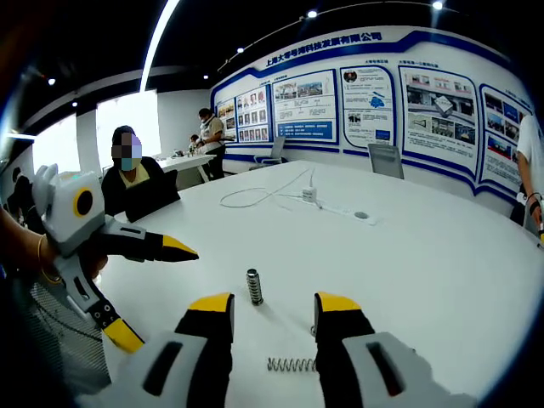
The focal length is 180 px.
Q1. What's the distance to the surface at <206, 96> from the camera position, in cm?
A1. 387.9 cm

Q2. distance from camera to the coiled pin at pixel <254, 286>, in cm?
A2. 20.0 cm

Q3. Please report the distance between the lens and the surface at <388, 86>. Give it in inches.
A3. 52.0 in

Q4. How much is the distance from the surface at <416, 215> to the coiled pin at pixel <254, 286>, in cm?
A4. 49.8 cm

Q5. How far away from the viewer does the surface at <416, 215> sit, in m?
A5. 0.410 m

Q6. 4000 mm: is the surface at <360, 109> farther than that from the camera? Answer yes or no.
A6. no

